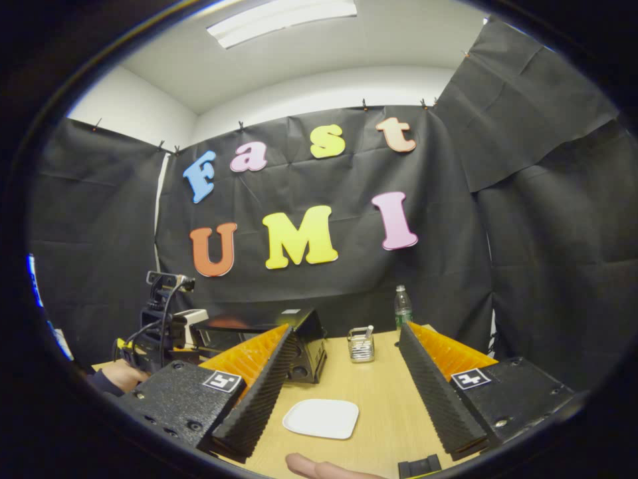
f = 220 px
Could you figure out which of the spot at pixel (467,309) and the spot at pixel (312,347) is farther away?
Answer:
The spot at pixel (467,309)
Estimate the distance from the camera to the spot at pixel (286,259).
Answer:
About 1006 mm
I'm trying to figure out if the spot at pixel (422,204) or the spot at pixel (326,111) is closer to the camera. Which?
Answer:
The spot at pixel (422,204)
I need the actual distance from the spot at pixel (312,347) to the spot at pixel (286,259), not the on-screen one.
Answer:
About 572 mm
Compute the depth of the spot at pixel (441,148) in camera coordinates.
Answer:
About 929 mm
